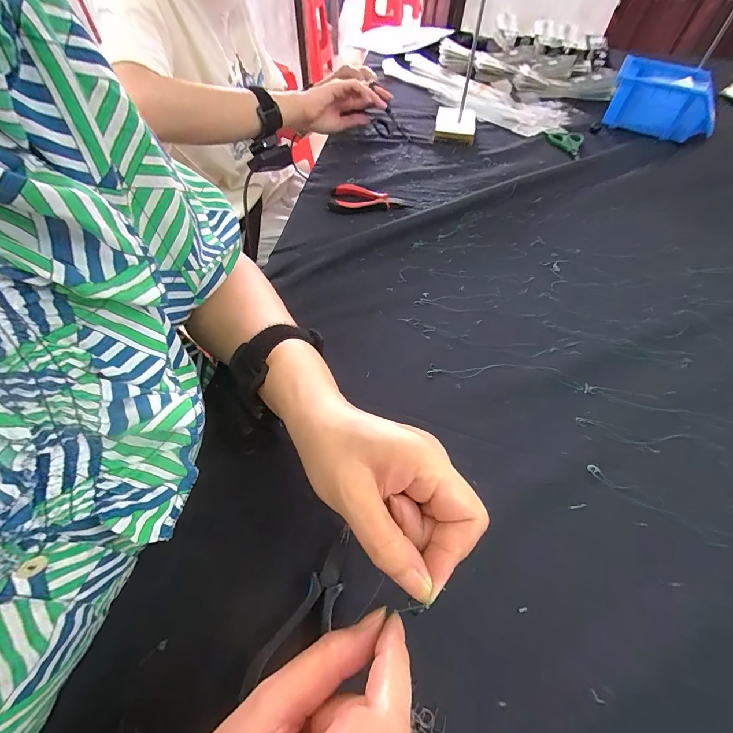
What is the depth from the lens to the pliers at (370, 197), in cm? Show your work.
Opposite edges: (329, 202), (411, 202)
Physical span parallel to the image plane ≈ 11.8 cm
Span in the image = 411 − 329 = 82 px
Focal length ≈ 350 px
Depth = focal length × physical span ÷ span in the image = 350 × 11.8 ÷ 82 = 50.4 cm
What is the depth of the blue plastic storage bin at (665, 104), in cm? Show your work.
Opposite edges: (609, 102), (714, 122)
Physical span parallel to the image plane ≈ 19.6 cm
Span in the image = √((714 − 609)² + (122 − 102)²) = 107 px
Depth = focal length × physical span ÷ span in the image = 350 × 19.6 ÷ 107 = 64.1 cm
